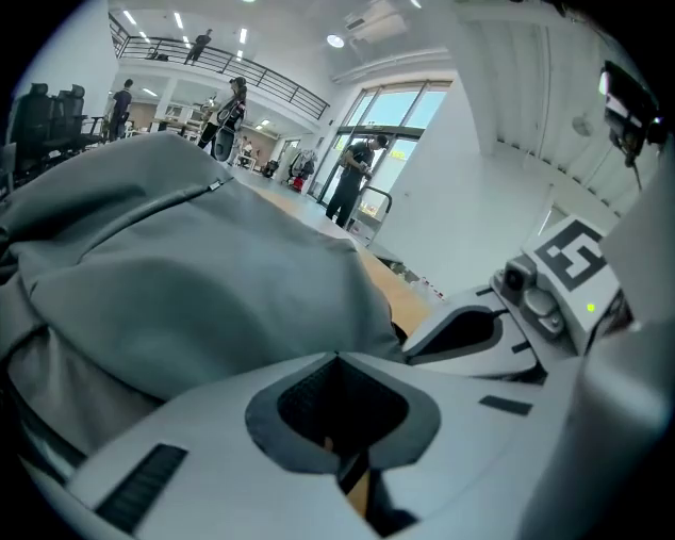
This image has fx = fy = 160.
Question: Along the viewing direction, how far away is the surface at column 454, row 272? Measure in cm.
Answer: 206.4 centimeters

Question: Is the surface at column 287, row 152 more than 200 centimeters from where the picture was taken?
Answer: yes

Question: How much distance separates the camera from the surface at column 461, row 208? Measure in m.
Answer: 1.980 meters

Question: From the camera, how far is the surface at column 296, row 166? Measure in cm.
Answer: 490.2 centimeters

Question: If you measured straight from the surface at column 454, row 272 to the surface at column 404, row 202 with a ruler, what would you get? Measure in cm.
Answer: 146.1 centimeters

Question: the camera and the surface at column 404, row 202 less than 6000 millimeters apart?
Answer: yes

